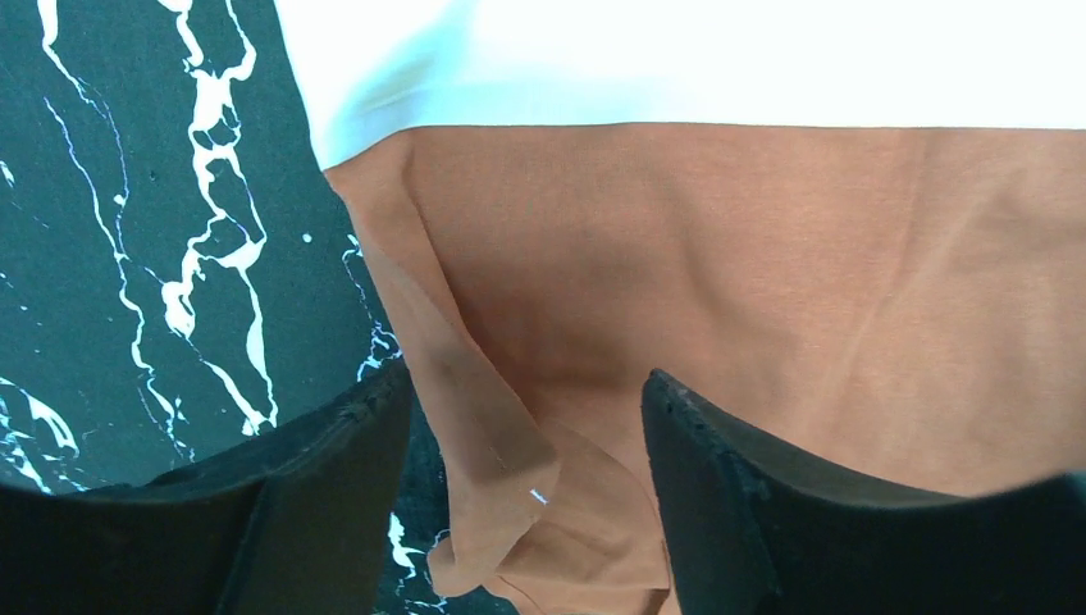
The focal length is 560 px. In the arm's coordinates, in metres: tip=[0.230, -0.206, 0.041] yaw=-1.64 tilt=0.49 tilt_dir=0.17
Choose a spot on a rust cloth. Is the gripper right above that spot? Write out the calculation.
Rust cloth: at (827, 268)
Going straight down, the gripper lands at: (534, 341)
Gap right in the image ≈ 0.081 m
Gap up in the image ≈ 0.028 m
Image right, in the arm's axes = (cos(yaw), sin(yaw)) = (cos(-1.64), sin(-1.64)) = (-0.069, -0.998)
Image up, in the arm's axes = (-sin(yaw), cos(yaw)) = (0.998, -0.069)
Move = gap right · image right + gap up · image up = 0.081 · (-0.069, -0.998) + 0.028 · (0.998, -0.069) = (0.022, -0.083) m
Target = tip + move = (0.230, -0.206) + (0.022, -0.083) = (0.252, -0.289) m
Distance to move = √(0.022² + (-0.083)²) = 0.086 m
Lined up (within 0.02 m)? 0.086 ≥ 0.02, so no
